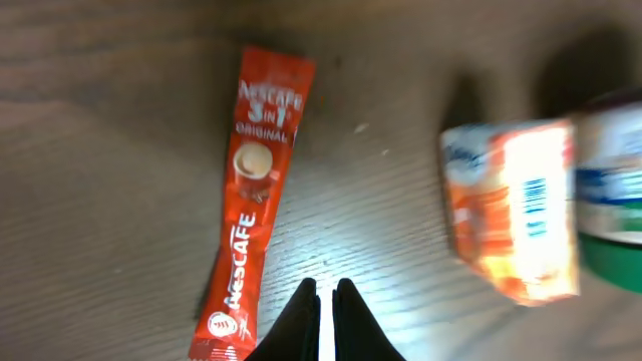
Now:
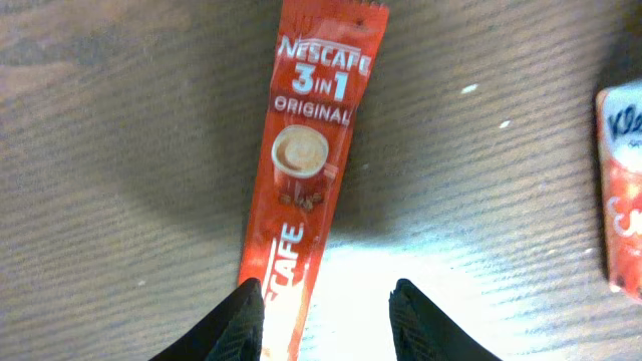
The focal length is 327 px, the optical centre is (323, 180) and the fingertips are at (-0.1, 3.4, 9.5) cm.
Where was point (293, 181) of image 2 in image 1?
[248, 181]
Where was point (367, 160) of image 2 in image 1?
[293, 177]
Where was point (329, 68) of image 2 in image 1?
[273, 104]
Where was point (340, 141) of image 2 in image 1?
[281, 154]
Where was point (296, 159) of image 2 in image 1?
[250, 166]
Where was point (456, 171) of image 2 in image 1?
[354, 184]
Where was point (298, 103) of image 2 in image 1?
[252, 128]
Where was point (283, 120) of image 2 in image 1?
[242, 139]
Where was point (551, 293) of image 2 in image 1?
[421, 266]
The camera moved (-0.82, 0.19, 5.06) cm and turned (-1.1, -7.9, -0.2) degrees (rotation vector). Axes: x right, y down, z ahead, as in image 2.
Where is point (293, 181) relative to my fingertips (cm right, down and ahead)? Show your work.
Match in image 1: (248, 181)
Lens distortion: small
With the camera's turn undone = (248, 181) rotated by (1.1, 7.9, 0.2) degrees = (294, 175)
Shift in y = 175 - 181 = -6 px, too small to triangulate
Estimated depth ≈ 10.7 cm
Right of the camera = (x - centre x) * depth / focal length = (293 - 323) * 10.7 / 327 = -1.0 cm
Down from the camera = (y - centre y) * depth / focal length = (181 - 180) * 10.7 / 327 = 0.0 cm
From the fingertips = (right, down, depth) - fingertips = (-1.0, 0.0, 10.7) - (-0.1, 3.4, 9.5) = (-0.9, -3.4, 1.2) cm
Between the fingers? no
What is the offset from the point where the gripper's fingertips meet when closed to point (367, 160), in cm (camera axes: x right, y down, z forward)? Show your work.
Match in image 1: (293, 177)
Lens distortion: small
With the camera's turn undone = (293, 177) rotated by (1.1, 7.9, 0.2) degrees = (338, 171)
Shift in x = 338 - 367 = -29 px
Pixels from centre = 338 - 323 = 15 px
Depth = (focal length * move right - pixels from centre * move ahead) / shift = (327 * (-0.82) - 15 * 5.06) / (-29) = (-268.14 - 75.9) / (-29) = -344.04 / (-29) = 11.9 cm
Right of the camera = (x - centre x) * depth / focal length = (367 - 323) * 11.9 / 327 = 1.6 cm
Down from the camera = (y - centre y) * depth / focal length = (160 - 180) * 11.9 / 327 = -0.7 cm
From the fingertips = (right, down, depth) - fingertips = (1.6, -0.7, 11.9) - (-0.1, 3.4, 9.5) = (1.7, -4.1, 2.4) cm
Between the fingers? no
